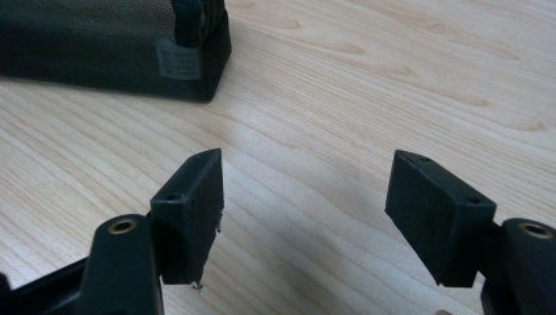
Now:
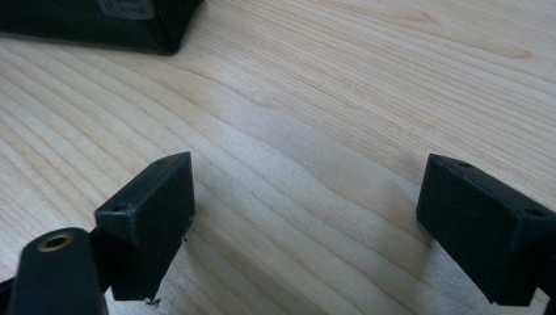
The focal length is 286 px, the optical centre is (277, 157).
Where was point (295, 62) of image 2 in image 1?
[309, 109]
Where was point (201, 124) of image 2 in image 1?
[239, 162]
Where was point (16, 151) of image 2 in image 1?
[87, 187]
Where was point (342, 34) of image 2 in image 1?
[344, 85]
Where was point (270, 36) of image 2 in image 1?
[287, 86]
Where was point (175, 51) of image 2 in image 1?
[210, 99]
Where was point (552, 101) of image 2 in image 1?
[503, 140]
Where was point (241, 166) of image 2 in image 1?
[275, 196]
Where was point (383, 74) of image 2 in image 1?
[378, 118]
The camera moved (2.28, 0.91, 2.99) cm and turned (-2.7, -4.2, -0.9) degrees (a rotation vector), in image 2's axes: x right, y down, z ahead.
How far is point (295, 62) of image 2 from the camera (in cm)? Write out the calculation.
Match in image 1: (309, 109)
Lens distortion: small
Corrected for the turn = (309, 109) rotated by (2.7, 4.2, 0.9) degrees = (332, 95)
Disparity in x = 332 - 295 = 37 px
Pixels from centre = 332 - 277 = 55 px
Depth = (focal length * move right - pixels from centre * move ahead) / disparity = (286 * 2.28 - 55 * 2.99) / 37 = (652.08 - 164.45) / 37 = 487.63 / 37 = 13.2 cm
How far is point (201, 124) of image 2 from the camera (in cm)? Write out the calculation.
Match in image 1: (239, 162)
Lens distortion: small
Corrected for the turn = (239, 162) rotated by (2.7, 4.2, 0.9) degrees = (260, 148)
Disparity in x = 260 - 201 = 59 px
Pixels from centre = 260 - 277 = -17 px
Depth = (focal length * move right - pixels from centre * move ahead) / disparity = (286 * 2.28 - (-17) * 2.99) / 59 = (652.08 - (-50.83)) / 59 = 702.91 / 59 = 11.9 cm
